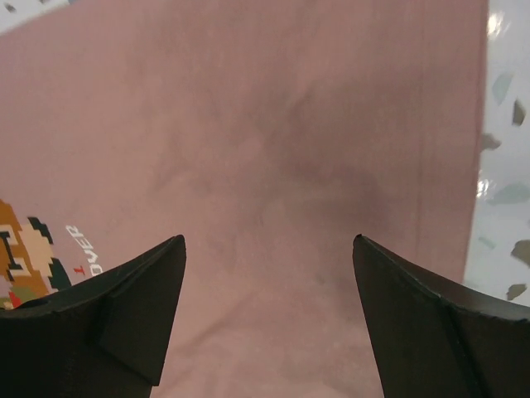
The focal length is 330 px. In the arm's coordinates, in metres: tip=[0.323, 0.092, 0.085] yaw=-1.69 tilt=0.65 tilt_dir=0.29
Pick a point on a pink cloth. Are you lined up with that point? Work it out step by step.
Pink cloth: pixel (271, 130)
Going straight down, the gripper lands at: (301, 202)
Error right in the picture ≈ -0.020 m
Error up in the picture ≈ 0.046 m
Picture right, in the arm's axes = (cos(yaw), sin(yaw)) = (cos(-1.69), sin(-1.69)) = (-0.119, -0.993)
Picture up, in the arm's axes = (-sin(yaw), cos(yaw)) = (0.993, -0.119)
Move = error right * picture right + error up * picture up = -0.020 * (-0.119, -0.993) + 0.046 * (0.993, -0.119) = (0.048, 0.014) m
Goal = tip + move = (0.323, 0.092) + (0.048, 0.014) = (0.371, 0.106) m
Distance to move = sqrt(0.048^2 + 0.014^2) = 0.050 m
Lined up (within 0.02 m)? 0.050 >= 0.02, so no
